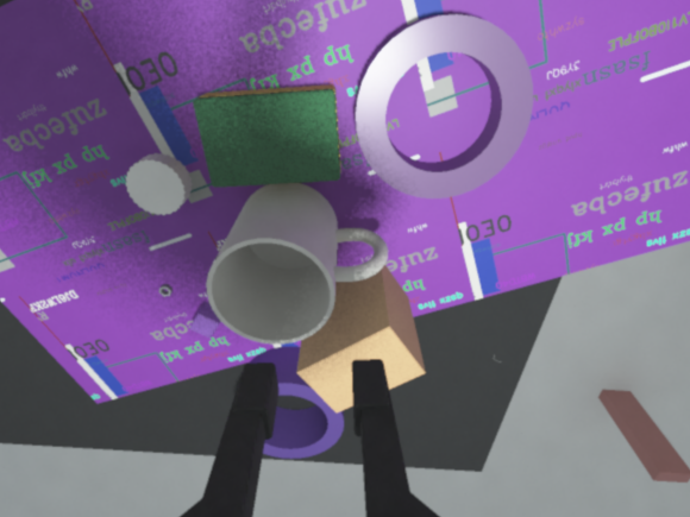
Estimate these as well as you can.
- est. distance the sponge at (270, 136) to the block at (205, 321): 7.0 inches
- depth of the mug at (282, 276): 13.7 inches
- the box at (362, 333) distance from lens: 11.3 inches
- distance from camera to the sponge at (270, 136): 11.1 inches
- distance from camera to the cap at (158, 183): 12.2 inches
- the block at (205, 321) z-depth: 14.5 inches
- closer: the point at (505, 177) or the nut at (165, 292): the point at (505, 177)
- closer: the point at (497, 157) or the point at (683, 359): the point at (497, 157)
